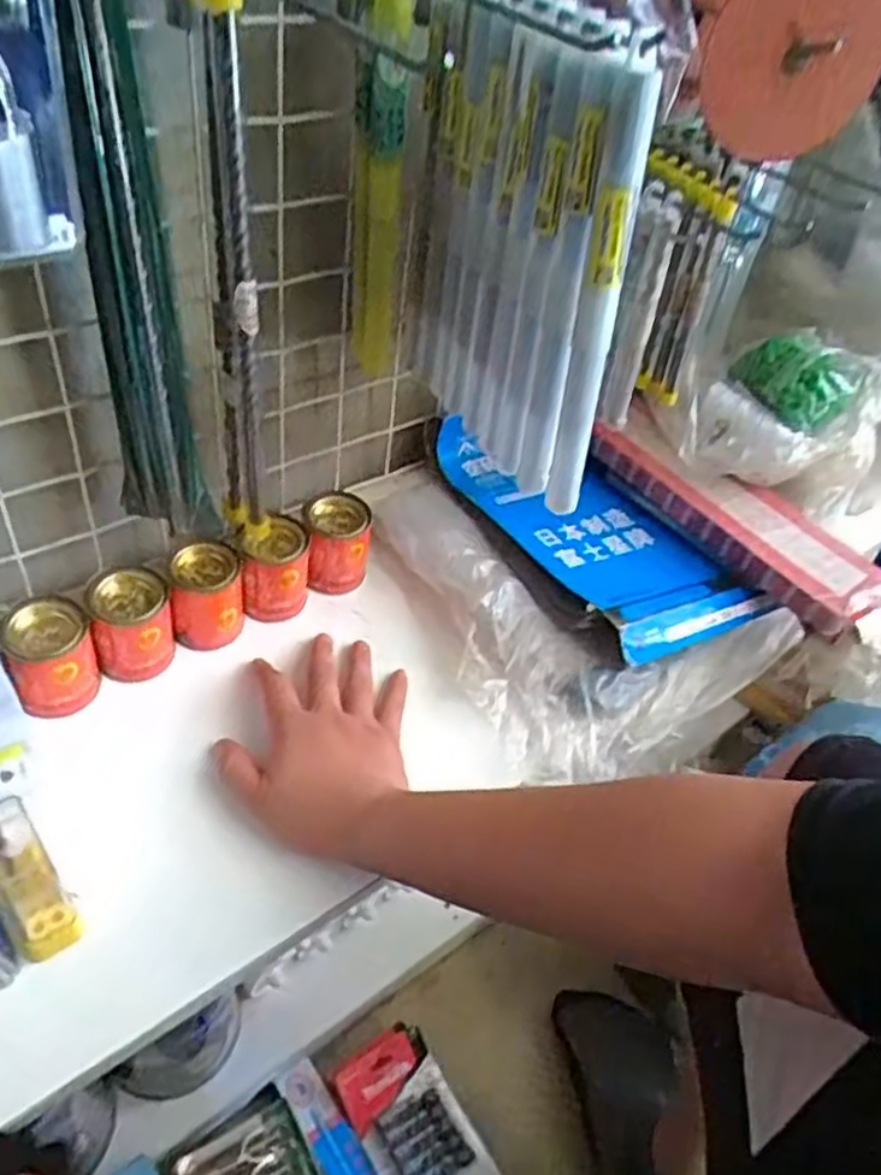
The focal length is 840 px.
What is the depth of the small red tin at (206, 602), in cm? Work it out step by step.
Endpoints: (205, 541), (205, 651)
True span ≈ 8.4 cm
Apparent span = 651 - 541 = 110 px
Distance = focal length * true span / apparent span = 840 * 8.4 / 110 = 64.1 cm
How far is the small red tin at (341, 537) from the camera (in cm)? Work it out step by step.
Endpoints: (336, 491), (336, 595)
True span ≈ 8.5 cm
Apparent span = 595 - 491 = 104 px
Distance = focal length * true span / apparent span = 840 * 8.5 / 104 = 68.7 cm
